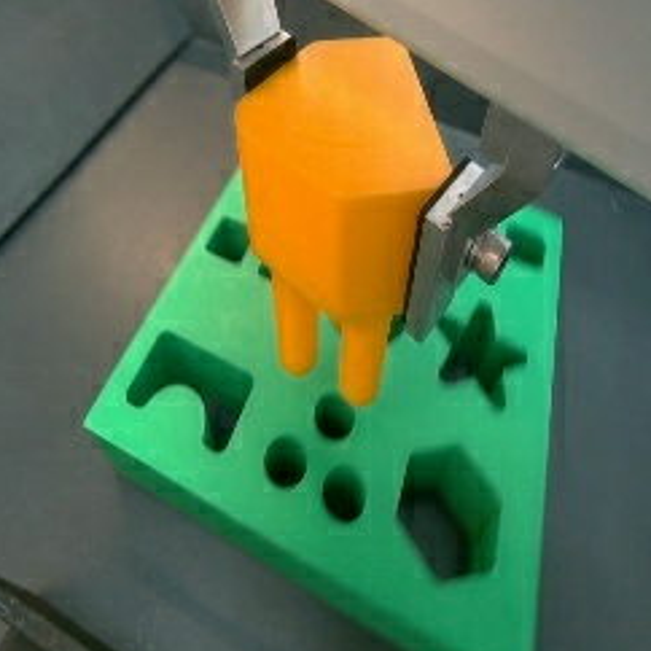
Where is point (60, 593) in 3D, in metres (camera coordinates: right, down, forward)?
(-0.145, 0.110, 0.227)

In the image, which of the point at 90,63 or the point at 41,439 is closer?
the point at 41,439

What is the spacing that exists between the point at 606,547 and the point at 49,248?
0.426 metres

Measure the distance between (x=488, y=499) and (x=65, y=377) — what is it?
274 mm

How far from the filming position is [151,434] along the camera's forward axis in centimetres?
21.6

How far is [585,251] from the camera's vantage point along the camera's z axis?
14.18 inches

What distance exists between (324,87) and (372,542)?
0.151m

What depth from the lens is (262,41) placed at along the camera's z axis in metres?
0.135

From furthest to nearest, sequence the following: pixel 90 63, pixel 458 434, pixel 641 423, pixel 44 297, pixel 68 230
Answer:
pixel 90 63 → pixel 68 230 → pixel 44 297 → pixel 641 423 → pixel 458 434

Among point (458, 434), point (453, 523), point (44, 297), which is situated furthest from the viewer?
point (44, 297)

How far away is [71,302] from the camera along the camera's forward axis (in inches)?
12.27

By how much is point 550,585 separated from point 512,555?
0.216ft

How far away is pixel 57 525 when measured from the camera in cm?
24.2

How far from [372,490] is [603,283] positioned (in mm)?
262

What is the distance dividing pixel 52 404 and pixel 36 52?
24.4cm

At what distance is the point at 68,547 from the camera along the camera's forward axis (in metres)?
0.237

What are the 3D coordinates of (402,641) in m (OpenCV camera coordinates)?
(0.039, 0.119, 0.211)

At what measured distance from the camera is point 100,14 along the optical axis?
40.4 centimetres

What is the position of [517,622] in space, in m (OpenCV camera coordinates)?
(0.086, 0.099, 0.187)

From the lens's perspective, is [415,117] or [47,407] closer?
[415,117]

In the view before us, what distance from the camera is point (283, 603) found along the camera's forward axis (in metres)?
0.231

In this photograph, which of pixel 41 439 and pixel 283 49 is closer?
pixel 283 49

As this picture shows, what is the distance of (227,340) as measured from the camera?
24.3 centimetres
